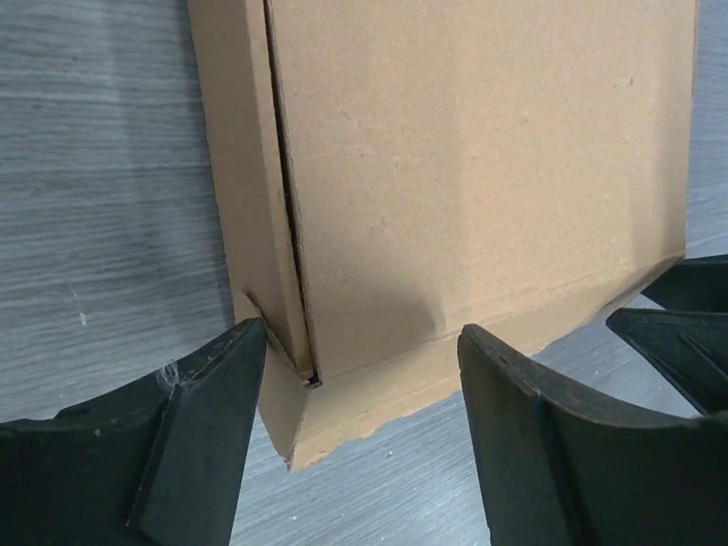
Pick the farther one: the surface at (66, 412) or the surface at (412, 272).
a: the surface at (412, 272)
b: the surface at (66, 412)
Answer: a: the surface at (412, 272)
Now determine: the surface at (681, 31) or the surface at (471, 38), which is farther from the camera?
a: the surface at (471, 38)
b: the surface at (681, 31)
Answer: b: the surface at (681, 31)
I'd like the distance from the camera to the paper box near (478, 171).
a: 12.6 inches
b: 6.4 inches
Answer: b: 6.4 inches
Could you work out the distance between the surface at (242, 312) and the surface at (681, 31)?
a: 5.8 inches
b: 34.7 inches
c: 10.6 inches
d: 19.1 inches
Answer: c: 10.6 inches
